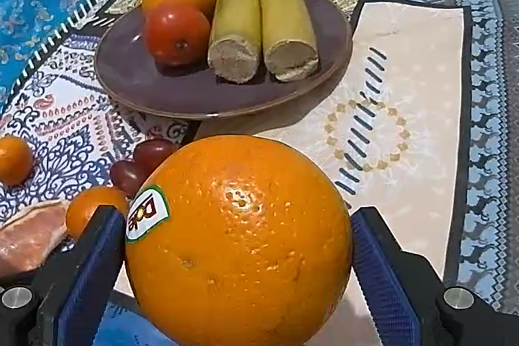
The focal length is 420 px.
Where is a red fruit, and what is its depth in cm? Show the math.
Location: (176, 30)
Opposite edges: (144, 33), (210, 33)
Apparent span = 210 - 144 = 66 px
Actual span ≈ 4.7 cm
Distance from the camera = focal length × actual span / apparent span = 420 × 4.7 / 66 = 29.9 cm
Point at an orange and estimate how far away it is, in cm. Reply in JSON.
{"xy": [240, 233], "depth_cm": 9.6}
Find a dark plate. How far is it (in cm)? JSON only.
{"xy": [127, 70], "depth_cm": 30.6}
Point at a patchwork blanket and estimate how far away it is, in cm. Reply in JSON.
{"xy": [512, 150], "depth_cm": 21.9}
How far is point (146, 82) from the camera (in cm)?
29.8
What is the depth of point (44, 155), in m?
0.28
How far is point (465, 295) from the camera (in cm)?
7.1
